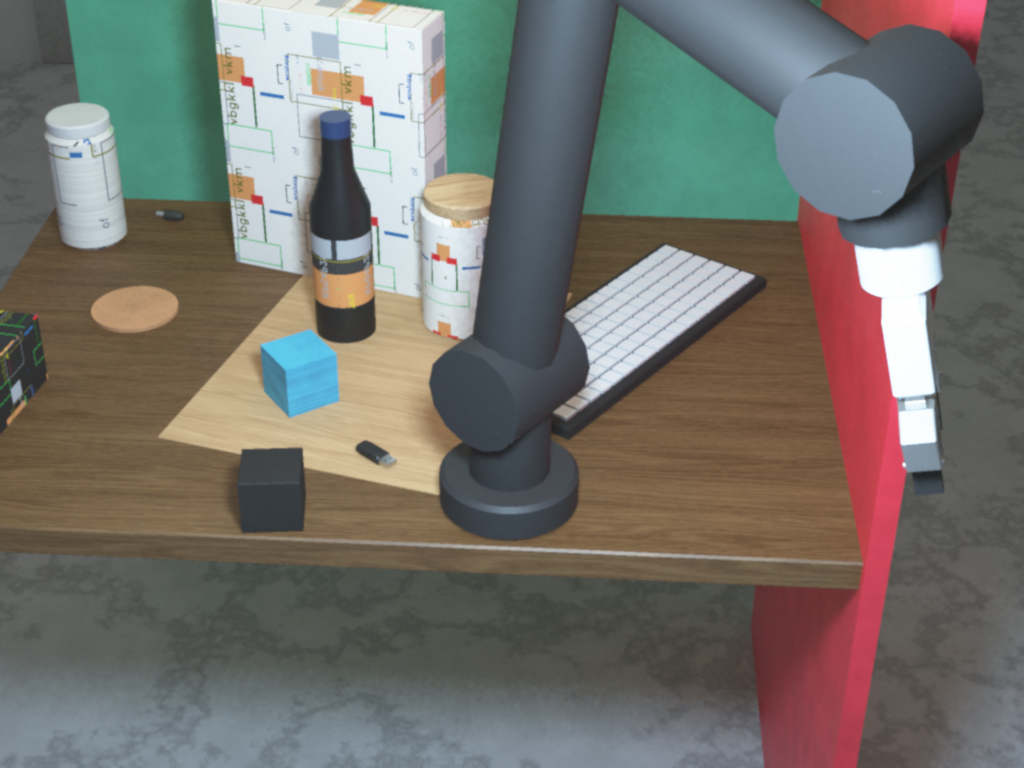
(1) Give an estimate of the distance between the coaster at pixel (134, 309) and the box at pixel (309, 78).
Solution: 0.30m
(2) Distance, the plug at pixel (375, 454) to the cube at pixel (272, 490)?
Solution: 0.13m
(3) The cube at pixel (272, 490) less wide than 0.035m?
Solution: no
